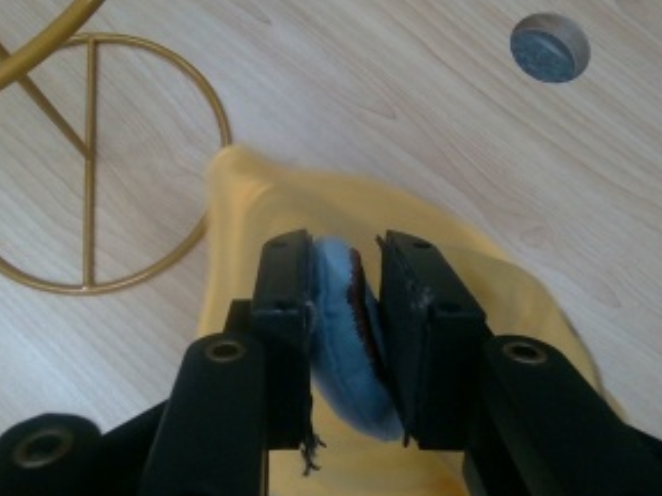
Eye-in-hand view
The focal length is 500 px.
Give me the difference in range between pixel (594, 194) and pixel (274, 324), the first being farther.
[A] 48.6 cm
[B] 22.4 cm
B
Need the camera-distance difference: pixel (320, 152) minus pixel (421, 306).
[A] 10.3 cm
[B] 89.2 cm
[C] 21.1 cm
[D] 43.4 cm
C
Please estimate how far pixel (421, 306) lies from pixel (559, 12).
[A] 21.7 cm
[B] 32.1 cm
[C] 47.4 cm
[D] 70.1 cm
B
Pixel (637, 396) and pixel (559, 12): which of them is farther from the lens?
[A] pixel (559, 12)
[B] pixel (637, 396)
A
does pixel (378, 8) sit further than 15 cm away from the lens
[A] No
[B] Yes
B
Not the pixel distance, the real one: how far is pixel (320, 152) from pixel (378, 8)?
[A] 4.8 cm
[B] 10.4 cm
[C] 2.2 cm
B
